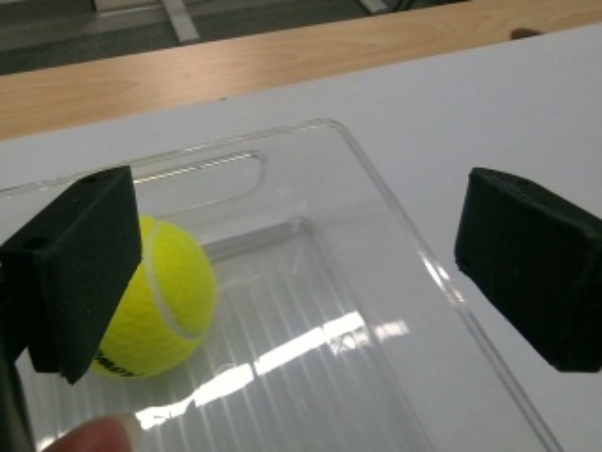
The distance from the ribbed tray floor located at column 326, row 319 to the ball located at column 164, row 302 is 0.10 m.
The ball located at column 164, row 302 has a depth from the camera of 0.15 m.
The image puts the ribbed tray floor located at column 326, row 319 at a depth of 0.21 m.
